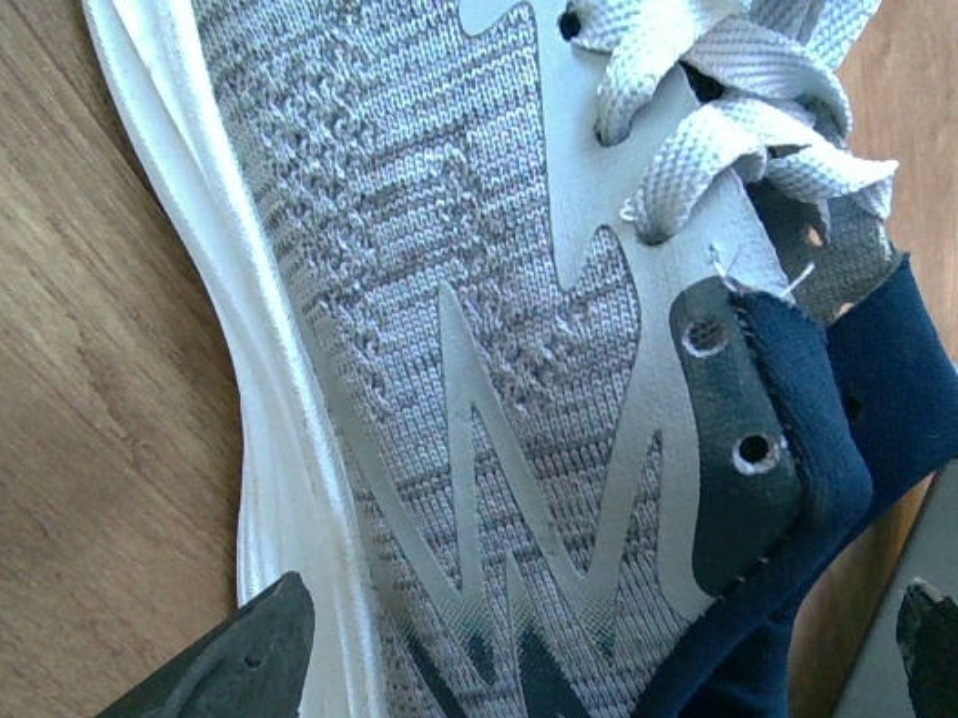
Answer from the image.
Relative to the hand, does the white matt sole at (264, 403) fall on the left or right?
left

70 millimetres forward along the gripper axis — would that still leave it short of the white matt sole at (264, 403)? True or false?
false

